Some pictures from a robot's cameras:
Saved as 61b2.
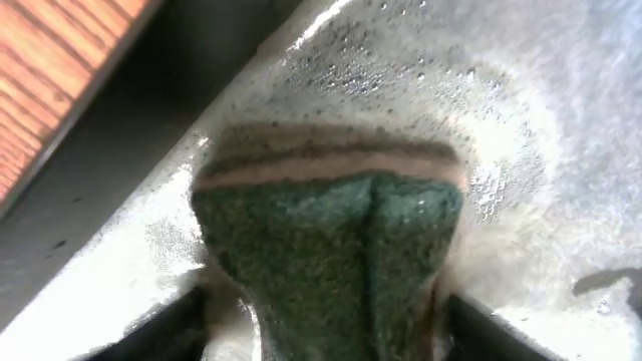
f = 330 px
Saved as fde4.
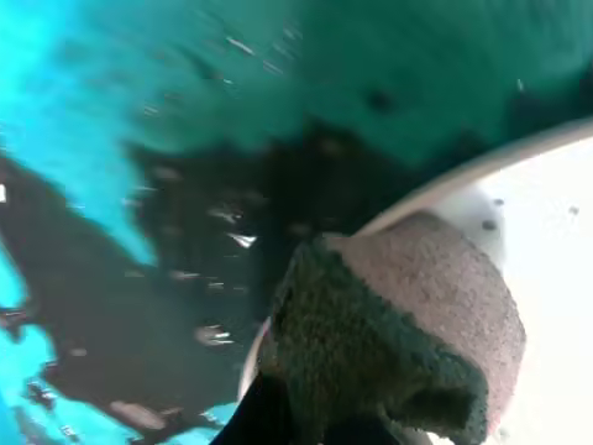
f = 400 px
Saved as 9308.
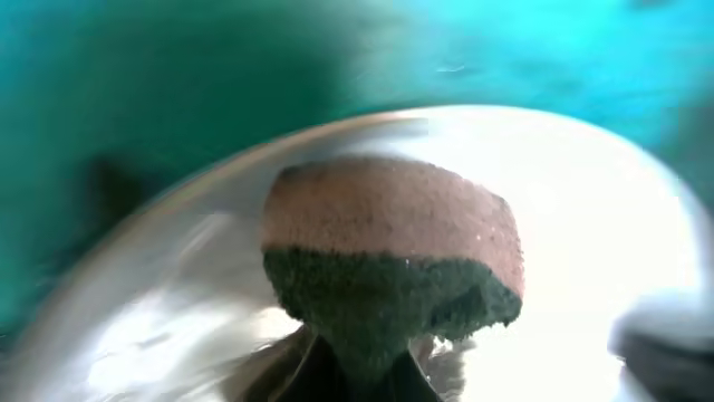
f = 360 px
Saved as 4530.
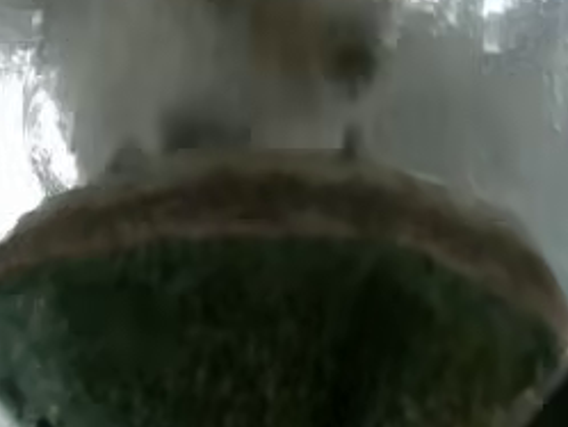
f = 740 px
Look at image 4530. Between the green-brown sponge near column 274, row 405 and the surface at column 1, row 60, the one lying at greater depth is the surface at column 1, row 60.
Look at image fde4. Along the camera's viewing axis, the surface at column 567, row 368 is 0.09 metres out.
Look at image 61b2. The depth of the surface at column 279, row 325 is 0.08 metres.
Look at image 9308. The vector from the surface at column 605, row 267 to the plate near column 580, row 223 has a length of 0.02 metres.
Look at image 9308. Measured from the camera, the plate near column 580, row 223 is 0.11 metres away.
